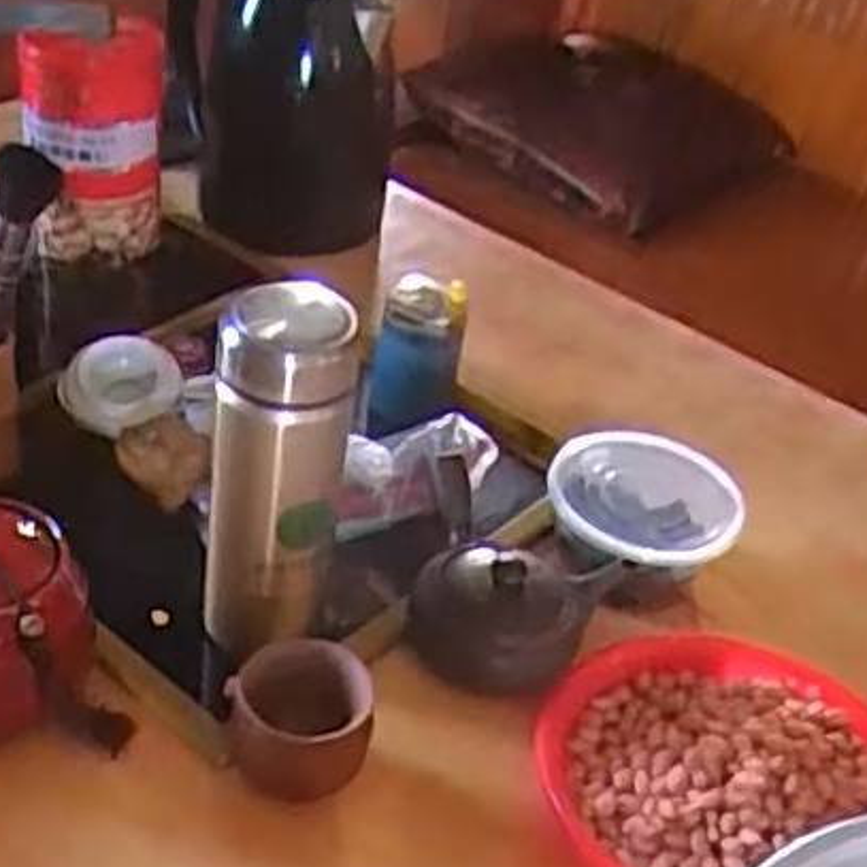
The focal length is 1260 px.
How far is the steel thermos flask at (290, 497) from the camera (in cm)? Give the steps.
Edges: (290, 280), (271, 643)
Real size ≈ 18.6 cm
Apparent size = √((290 - 271)² + (643 - 280)²) = 363 px
Depth = focal length × real size / apparent size = 1260 × 18.6 / 363 = 64.6 cm
